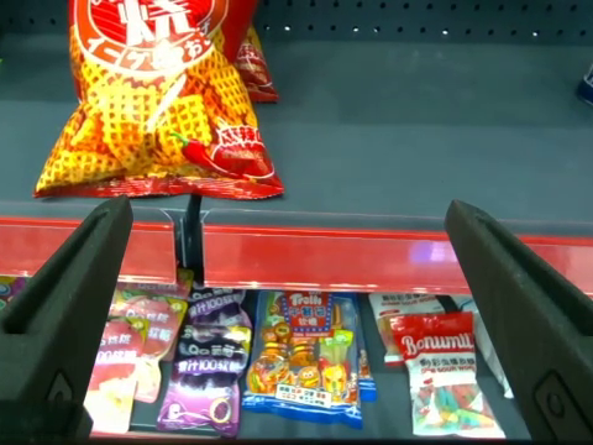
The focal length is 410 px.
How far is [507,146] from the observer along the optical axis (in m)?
0.334

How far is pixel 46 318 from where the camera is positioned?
0.075 metres

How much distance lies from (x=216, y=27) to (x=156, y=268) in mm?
151

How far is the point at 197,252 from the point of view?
0.242m

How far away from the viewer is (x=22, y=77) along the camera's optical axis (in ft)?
1.187

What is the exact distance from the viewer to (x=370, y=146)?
32.1 cm

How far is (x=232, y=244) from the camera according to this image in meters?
0.237

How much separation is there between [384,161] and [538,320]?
0.756 feet

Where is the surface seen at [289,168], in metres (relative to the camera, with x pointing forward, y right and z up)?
(0.291, -0.006, 0.038)

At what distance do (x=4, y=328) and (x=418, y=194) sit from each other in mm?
256

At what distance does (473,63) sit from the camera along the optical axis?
17.46 inches

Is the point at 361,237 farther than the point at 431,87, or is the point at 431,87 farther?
the point at 431,87

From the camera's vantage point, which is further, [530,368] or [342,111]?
[342,111]

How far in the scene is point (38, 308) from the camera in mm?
78

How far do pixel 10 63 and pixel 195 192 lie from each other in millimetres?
297

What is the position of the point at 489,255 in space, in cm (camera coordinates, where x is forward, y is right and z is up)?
(10.6, 4.8, -0.8)

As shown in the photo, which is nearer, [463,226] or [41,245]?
[463,226]
